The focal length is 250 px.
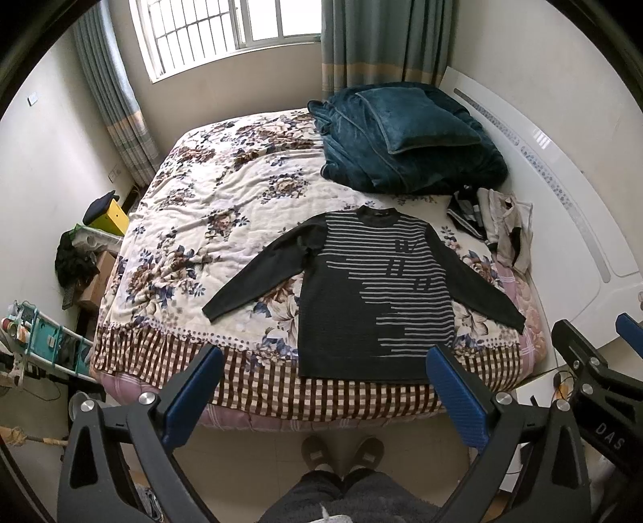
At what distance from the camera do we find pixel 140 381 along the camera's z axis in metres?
0.633

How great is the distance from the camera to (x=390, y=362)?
68.2cm

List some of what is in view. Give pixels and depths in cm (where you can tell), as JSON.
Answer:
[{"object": "bed", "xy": [209, 225], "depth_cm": 96.7}, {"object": "white headboard", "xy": [570, 209]}, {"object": "dark sweater", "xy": [373, 290], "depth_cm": 80.8}]

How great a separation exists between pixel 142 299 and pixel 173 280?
16.3 centimetres

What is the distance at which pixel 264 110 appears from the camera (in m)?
1.663

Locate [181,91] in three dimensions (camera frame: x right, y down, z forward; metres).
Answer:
(-1.174, -1.498, 1.355)

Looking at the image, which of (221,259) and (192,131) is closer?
(221,259)

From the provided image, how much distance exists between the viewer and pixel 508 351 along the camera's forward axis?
2.250 ft

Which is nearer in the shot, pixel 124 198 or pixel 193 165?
pixel 193 165

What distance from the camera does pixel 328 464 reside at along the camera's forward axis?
87.7 centimetres

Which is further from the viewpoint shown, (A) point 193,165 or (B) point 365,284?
(A) point 193,165

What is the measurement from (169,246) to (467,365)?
1.235 meters

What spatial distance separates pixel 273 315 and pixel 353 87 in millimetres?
1447

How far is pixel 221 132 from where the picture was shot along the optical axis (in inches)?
55.21

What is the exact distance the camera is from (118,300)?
2.600ft

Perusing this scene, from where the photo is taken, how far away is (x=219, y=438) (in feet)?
3.192

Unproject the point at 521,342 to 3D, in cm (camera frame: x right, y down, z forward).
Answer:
(76.2, 26.3, 70.3)

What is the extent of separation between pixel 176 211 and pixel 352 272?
2.931 ft
